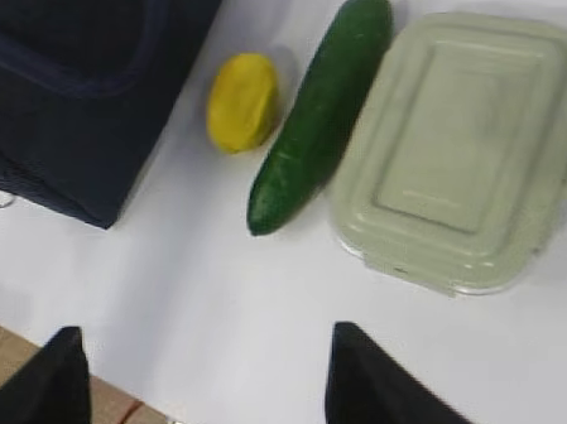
The Euclidean distance from the gripper fingertips to the lemon is 11.9 inches.
